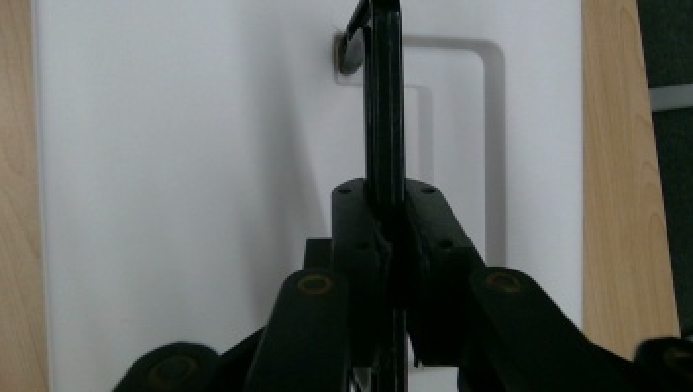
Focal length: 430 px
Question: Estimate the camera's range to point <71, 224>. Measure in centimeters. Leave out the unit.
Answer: 24.1

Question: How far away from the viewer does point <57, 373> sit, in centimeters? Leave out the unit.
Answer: 24.4

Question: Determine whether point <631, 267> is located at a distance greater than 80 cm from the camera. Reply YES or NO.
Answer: NO

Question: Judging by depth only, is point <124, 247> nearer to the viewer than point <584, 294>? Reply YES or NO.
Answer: YES

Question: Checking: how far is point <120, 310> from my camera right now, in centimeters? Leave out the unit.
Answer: 25.1

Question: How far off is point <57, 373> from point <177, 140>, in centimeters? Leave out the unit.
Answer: 14.9

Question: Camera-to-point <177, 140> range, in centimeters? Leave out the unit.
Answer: 25.4

